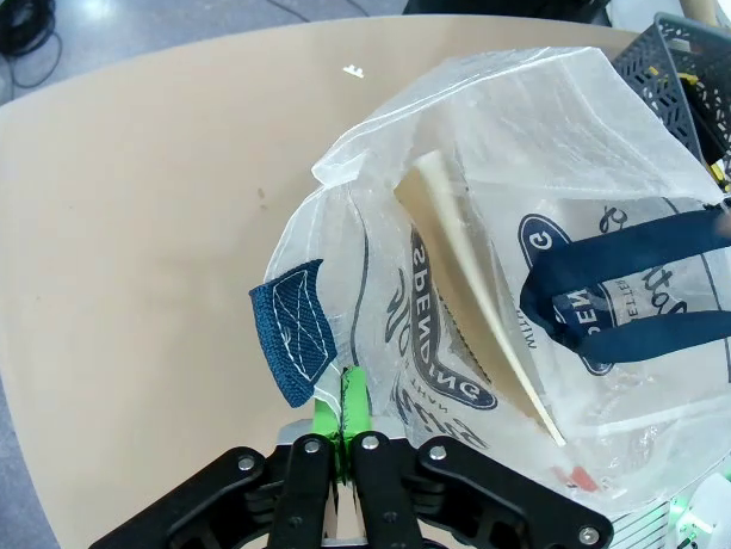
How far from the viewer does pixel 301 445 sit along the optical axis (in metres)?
0.105

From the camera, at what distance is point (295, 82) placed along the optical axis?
1.236ft

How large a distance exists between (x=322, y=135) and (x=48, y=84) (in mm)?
1491

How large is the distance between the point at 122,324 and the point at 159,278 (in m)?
0.056

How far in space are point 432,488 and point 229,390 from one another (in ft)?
0.988

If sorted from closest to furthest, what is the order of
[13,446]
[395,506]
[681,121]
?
1. [395,506]
2. [681,121]
3. [13,446]

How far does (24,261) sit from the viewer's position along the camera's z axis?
334mm

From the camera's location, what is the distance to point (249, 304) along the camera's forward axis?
36.5 centimetres

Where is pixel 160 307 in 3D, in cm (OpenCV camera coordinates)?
(-18.2, 2.9, 35.4)

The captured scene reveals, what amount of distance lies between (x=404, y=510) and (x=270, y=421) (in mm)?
309

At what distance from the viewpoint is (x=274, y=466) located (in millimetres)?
102

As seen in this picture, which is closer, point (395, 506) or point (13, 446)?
point (395, 506)

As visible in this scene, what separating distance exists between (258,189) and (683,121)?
0.401 metres

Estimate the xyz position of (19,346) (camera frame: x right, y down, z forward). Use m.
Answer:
(-0.346, 0.071, 0.331)

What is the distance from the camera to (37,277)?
33.6 centimetres

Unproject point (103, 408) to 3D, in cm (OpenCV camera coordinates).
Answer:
(-24.7, 12.6, 34.3)

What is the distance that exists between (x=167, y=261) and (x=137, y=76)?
0.625ft

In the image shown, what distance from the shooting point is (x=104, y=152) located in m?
0.350

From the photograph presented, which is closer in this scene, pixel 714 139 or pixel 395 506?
pixel 395 506

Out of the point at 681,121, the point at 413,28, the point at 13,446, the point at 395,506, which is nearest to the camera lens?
the point at 395,506

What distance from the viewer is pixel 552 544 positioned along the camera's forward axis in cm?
6.9

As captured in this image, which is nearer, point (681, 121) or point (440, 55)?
point (681, 121)

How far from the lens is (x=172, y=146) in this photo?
35.9 centimetres
